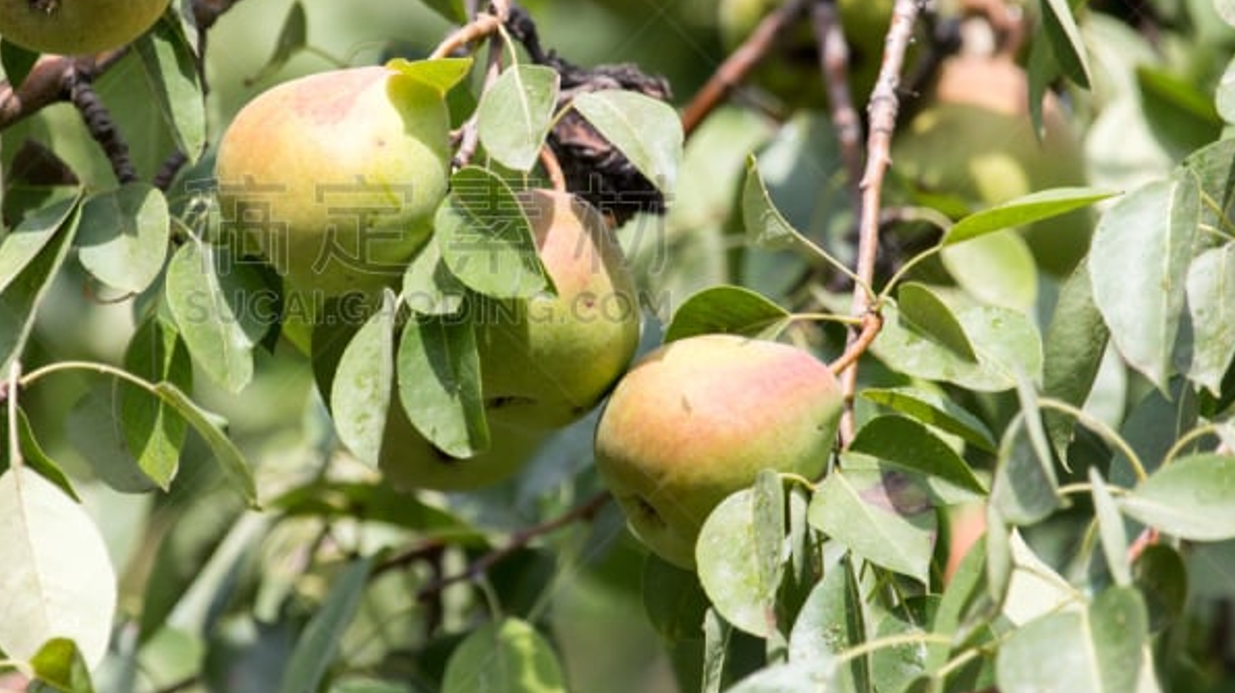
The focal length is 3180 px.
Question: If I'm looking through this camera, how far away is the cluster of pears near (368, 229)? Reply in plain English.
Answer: The depth is 821 millimeters.

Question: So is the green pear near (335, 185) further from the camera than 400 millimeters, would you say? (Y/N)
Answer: Y

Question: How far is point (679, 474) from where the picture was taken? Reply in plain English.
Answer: About 838 millimeters.

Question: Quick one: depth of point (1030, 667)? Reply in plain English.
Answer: It's roughly 710 millimeters from the lens.

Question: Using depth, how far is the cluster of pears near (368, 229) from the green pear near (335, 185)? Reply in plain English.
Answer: roughly 14 millimeters

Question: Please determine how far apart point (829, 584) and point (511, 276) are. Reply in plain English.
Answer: I'd say 112 millimeters.

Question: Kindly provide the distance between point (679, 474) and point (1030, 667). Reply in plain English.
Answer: About 149 millimeters, straight-line.

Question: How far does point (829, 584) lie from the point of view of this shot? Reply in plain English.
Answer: About 802 millimeters.

